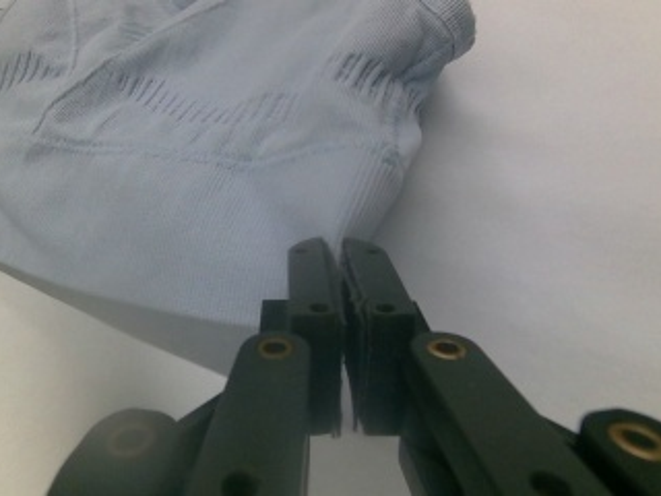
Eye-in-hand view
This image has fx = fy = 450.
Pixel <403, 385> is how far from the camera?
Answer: I'd say 0.078 m.
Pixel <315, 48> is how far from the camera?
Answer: I'd say 0.179 m.
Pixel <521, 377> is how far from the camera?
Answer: I'd say 0.137 m.
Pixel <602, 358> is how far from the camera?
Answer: I'd say 0.138 m.
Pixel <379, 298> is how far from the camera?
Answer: I'd say 0.082 m.
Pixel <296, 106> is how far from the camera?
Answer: I'd say 0.166 m.
